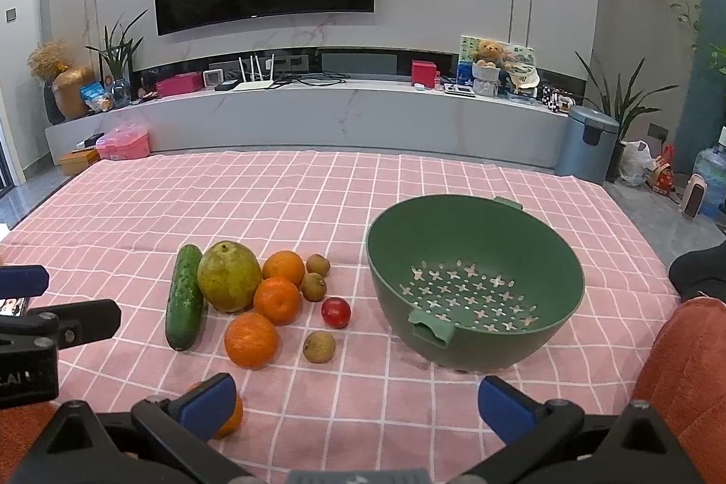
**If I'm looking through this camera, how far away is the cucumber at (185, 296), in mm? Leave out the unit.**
332

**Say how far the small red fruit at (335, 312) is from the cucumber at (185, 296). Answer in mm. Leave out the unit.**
146

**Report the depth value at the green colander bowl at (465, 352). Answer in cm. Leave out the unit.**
26

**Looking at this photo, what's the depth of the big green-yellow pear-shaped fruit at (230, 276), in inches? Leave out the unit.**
13

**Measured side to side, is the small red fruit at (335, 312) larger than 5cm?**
no

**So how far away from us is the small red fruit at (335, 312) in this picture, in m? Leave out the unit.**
0.34

